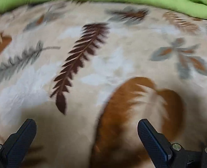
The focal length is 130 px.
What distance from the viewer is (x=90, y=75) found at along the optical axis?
191 mm

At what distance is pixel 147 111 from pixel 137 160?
0.211ft

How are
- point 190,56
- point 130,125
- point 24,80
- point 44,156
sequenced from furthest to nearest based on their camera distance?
point 190,56
point 24,80
point 130,125
point 44,156

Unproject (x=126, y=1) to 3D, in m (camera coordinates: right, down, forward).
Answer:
(0.089, -0.286, 0.374)

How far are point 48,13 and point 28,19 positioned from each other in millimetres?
69

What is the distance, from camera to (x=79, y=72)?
0.194 m

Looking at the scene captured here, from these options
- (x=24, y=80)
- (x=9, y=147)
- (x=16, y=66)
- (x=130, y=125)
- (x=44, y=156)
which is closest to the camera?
(x=9, y=147)

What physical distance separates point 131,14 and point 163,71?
222mm

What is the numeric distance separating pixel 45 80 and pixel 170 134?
0.625ft

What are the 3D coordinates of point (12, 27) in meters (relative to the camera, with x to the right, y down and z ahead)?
(-0.267, -0.173, 0.284)

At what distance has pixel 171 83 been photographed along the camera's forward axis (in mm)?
187

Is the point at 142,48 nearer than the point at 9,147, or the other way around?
the point at 9,147

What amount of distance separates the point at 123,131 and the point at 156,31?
0.250 meters

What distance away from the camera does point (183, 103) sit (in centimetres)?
16.4

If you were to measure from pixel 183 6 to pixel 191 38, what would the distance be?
0.729 feet

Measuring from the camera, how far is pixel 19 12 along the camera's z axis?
1.154 feet

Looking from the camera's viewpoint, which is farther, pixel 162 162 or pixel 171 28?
pixel 171 28

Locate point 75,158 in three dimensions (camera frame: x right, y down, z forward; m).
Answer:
(-0.028, 0.081, 0.119)

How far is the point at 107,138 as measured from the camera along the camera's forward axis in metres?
0.135

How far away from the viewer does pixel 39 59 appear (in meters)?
0.201

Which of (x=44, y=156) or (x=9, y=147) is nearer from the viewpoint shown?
(x=9, y=147)

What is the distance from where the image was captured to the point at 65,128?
5.44 inches

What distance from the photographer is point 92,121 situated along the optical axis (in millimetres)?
147
